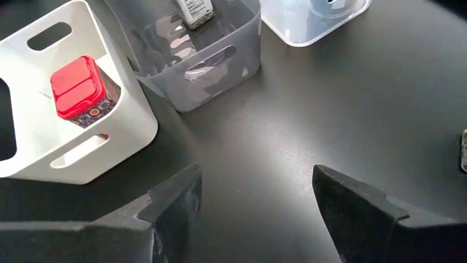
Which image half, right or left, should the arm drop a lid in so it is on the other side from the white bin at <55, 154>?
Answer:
right
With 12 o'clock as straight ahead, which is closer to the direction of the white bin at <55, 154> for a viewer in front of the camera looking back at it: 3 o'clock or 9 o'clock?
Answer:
3 o'clock
